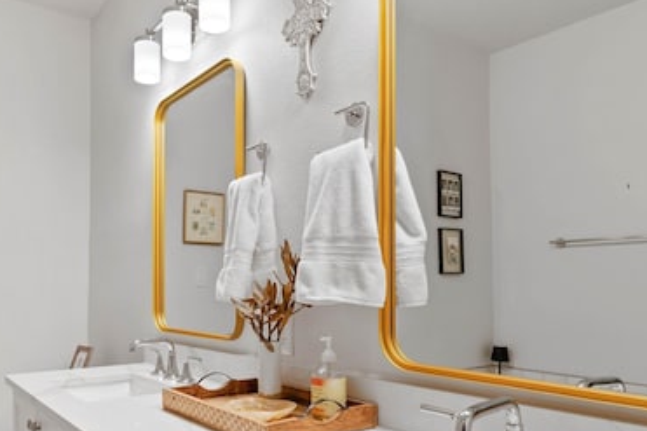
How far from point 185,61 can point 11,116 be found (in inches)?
42.3

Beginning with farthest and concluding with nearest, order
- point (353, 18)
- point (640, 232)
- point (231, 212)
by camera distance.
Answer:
point (231, 212), point (353, 18), point (640, 232)

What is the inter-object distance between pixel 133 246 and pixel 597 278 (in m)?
1.76

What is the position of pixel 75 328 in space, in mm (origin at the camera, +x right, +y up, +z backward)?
(-1212, -550, -2539)

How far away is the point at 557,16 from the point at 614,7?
95mm

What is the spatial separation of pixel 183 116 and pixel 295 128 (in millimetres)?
641

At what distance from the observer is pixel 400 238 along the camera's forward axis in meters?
1.22

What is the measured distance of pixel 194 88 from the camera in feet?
6.29

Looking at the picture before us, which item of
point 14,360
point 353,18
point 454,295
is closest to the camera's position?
point 454,295

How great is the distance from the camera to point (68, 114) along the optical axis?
265 cm

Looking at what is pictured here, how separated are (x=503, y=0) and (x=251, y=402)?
969 millimetres

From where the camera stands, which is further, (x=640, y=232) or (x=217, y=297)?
(x=217, y=297)

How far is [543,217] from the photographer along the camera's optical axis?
1.03 m

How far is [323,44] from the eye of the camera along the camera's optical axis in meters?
1.43

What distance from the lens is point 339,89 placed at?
1.37 metres

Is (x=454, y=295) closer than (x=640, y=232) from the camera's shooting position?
No

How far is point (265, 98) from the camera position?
1.60 m

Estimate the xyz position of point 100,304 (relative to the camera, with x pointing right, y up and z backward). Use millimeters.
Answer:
(-1053, -416, -2474)

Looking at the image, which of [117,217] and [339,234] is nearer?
[339,234]

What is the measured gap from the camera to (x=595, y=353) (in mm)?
926

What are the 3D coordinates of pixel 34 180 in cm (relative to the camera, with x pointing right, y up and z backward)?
(-137, 17, -250)

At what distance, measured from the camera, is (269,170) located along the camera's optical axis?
1.56 metres

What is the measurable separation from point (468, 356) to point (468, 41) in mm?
613
